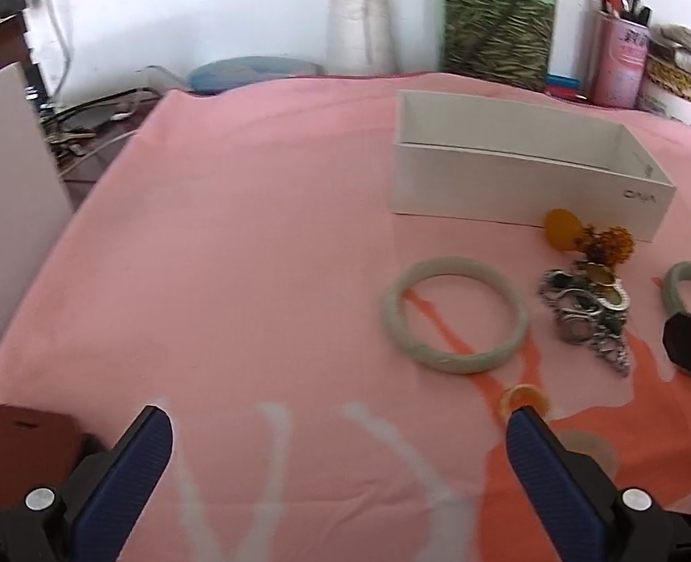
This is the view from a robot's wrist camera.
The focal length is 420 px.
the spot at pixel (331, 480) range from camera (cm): 14
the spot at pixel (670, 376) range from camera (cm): 16
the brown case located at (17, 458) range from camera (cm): 12
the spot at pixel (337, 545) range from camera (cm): 12
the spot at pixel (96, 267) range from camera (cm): 23
